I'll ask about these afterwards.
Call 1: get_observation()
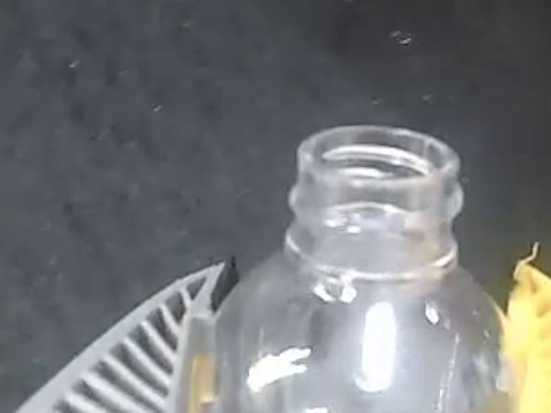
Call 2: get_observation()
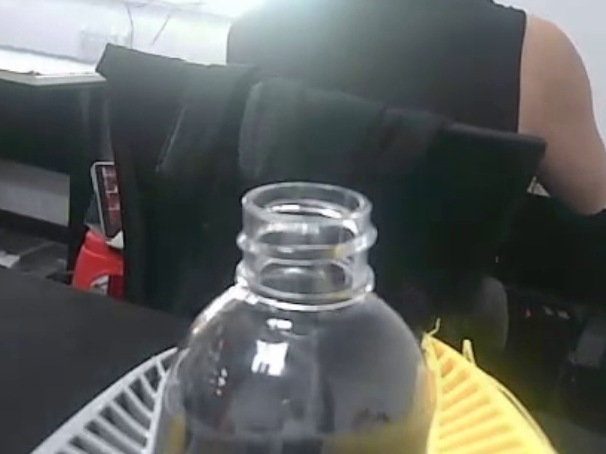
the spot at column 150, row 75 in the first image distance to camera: 16.8 cm
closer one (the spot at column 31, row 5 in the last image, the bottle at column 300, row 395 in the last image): the bottle at column 300, row 395 in the last image
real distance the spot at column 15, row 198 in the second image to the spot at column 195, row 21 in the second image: 75.0 cm
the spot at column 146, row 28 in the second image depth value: 206.4 cm
